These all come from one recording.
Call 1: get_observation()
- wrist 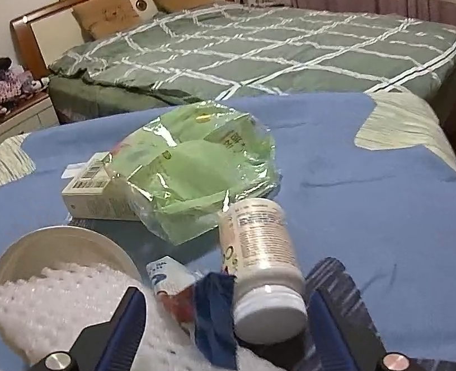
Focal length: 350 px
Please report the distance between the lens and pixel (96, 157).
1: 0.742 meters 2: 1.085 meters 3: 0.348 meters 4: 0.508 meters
3

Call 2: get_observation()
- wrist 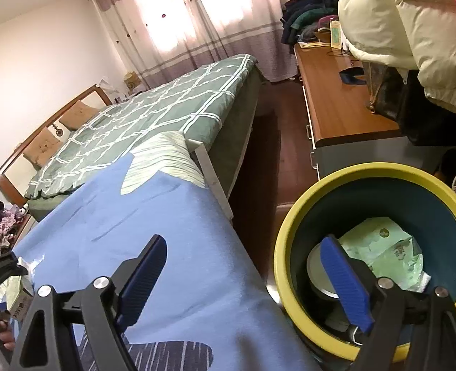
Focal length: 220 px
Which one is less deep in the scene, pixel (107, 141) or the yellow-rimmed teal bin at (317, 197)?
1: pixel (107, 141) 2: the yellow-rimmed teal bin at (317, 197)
2

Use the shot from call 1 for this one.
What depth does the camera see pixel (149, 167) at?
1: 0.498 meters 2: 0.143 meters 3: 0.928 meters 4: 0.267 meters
4

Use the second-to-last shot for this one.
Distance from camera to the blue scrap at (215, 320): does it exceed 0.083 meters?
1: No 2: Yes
2

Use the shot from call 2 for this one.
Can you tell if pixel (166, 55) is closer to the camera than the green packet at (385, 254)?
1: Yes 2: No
2

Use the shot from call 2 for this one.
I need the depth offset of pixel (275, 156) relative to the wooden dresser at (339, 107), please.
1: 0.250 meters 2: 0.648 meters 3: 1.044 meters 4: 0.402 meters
3

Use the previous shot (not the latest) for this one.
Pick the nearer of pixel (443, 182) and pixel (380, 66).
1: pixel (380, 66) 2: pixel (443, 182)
2

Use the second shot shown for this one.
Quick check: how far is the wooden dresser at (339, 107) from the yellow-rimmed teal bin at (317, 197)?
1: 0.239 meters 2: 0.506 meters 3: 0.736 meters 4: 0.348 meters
2

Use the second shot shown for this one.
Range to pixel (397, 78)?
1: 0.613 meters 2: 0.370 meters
2

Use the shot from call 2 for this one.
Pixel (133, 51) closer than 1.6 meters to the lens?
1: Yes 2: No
2

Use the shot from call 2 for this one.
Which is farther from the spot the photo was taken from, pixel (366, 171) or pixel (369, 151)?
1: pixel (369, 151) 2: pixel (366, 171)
1

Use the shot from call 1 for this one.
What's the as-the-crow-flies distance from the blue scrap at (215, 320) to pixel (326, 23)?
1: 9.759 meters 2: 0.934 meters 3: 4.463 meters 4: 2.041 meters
4

